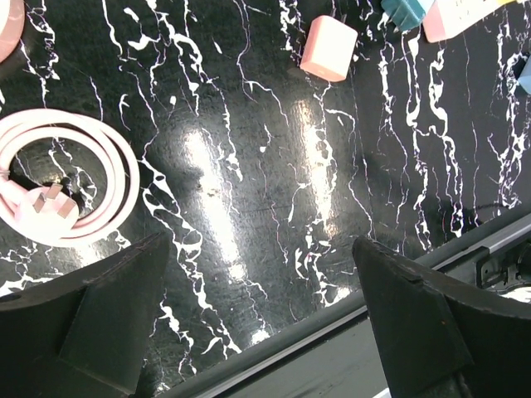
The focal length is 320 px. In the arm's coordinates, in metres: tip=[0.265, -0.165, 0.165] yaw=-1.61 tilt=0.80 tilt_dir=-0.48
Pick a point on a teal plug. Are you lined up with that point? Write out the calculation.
Teal plug: pixel (406, 14)
Spot straight below the gripper: (194, 197)
Offset right in the image: about 0.207 m
Offset up in the image: about 0.178 m
Image right, in the arm's axes = (cos(yaw), sin(yaw)) = (cos(-1.61), sin(-1.61)) = (-0.039, -0.999)
Image up, in the arm's axes = (-sin(yaw), cos(yaw)) = (0.999, -0.039)
Move = offset right * image right + offset up * image up = 0.207 * (-0.039, -0.999) + 0.178 * (0.999, -0.039) = (0.170, -0.214) m
New position = tip + move = (0.265, -0.165) + (0.170, -0.214) = (0.435, -0.379) m
Distance to move = sqrt(0.170^2 + (-0.214)^2) = 0.273 m
Lined up (within 0.02 m)? 0.273 >= 0.02, so no
